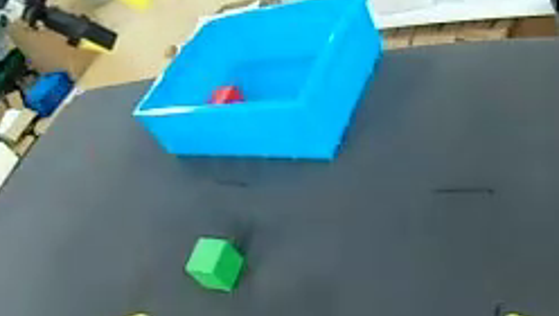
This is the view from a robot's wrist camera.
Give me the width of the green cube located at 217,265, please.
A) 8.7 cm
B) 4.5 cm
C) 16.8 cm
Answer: B
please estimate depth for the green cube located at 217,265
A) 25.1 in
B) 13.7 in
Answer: B
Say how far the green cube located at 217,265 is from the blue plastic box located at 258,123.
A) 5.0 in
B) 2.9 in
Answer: A
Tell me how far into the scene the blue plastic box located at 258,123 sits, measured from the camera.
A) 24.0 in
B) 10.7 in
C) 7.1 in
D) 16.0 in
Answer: D
